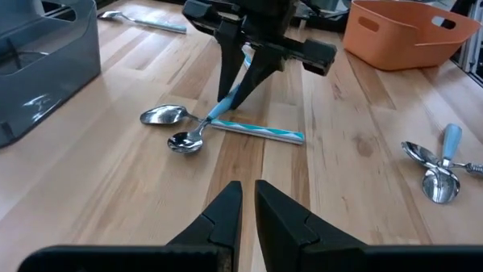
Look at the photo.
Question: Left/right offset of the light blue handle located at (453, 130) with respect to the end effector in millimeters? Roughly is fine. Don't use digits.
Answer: Two hundred sixty-five millimetres to the right

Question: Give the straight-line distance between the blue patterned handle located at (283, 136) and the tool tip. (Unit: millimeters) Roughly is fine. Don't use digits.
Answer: One hundred seventy-five millimetres

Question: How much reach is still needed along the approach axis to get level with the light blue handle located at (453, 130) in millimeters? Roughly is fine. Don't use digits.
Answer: Two hundred seven millimetres

